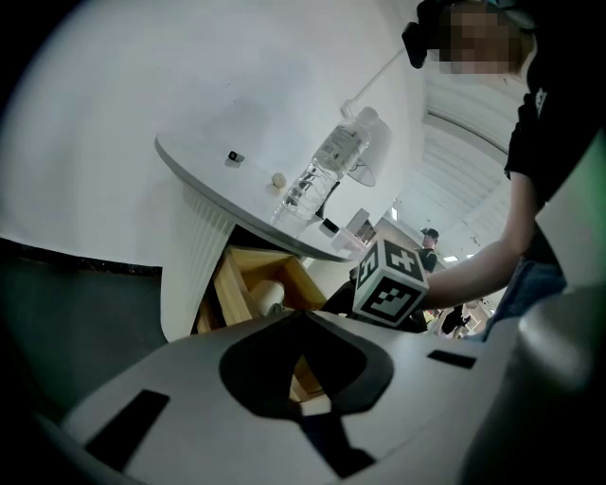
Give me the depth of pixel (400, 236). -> 474 cm
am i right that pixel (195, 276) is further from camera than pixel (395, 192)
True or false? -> false
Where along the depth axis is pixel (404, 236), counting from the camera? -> 469 cm
